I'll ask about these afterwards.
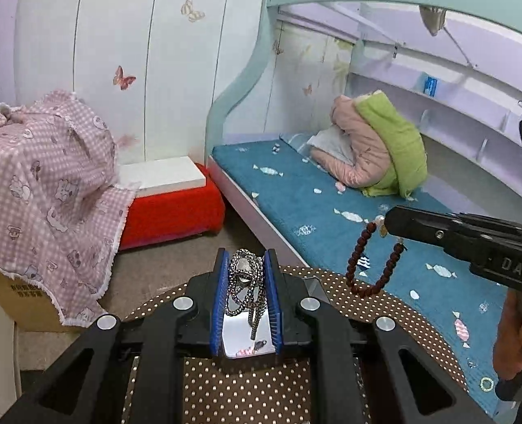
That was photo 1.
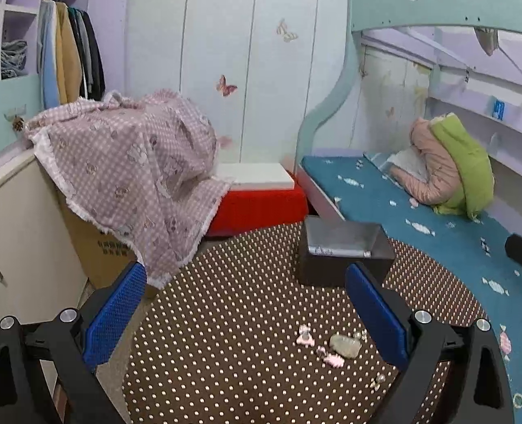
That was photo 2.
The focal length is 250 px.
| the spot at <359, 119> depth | 1610 millimeters |
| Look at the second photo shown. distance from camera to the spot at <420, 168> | 1284 millimeters |
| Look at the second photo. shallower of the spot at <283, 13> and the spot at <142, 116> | the spot at <142, 116> |
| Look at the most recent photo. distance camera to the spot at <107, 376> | 699 millimeters |
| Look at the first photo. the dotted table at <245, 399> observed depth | 235 millimeters |
